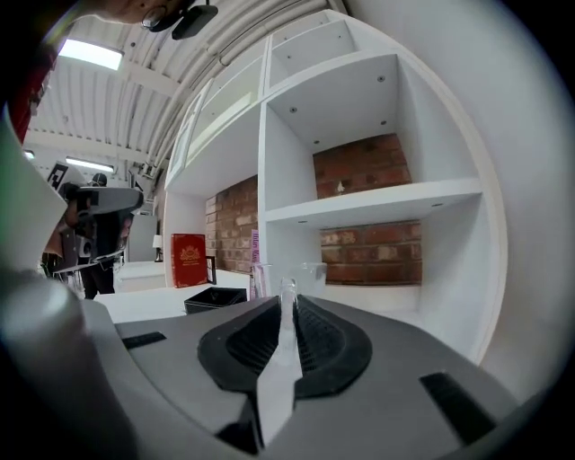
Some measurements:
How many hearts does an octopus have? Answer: three hearts
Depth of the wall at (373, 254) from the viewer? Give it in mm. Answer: 376 mm
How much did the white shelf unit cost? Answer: The photo can't show what the shelf unit cost, so I can't tell.
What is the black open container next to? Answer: the red book-like object
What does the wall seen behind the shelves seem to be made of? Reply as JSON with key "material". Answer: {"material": "brick"}
